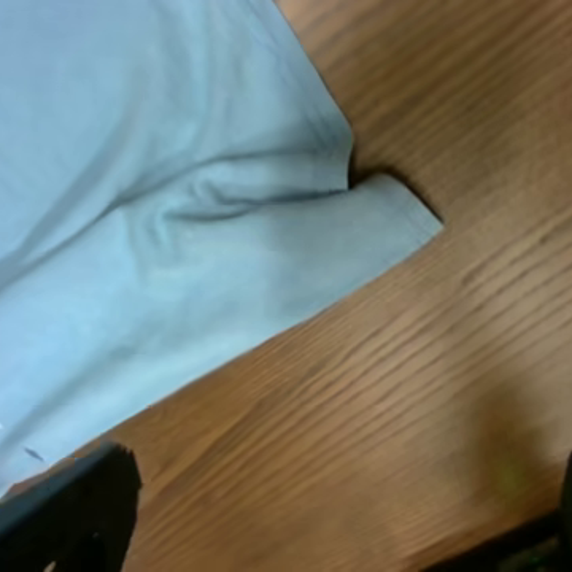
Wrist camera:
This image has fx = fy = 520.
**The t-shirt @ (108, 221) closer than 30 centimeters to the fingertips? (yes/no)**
Yes

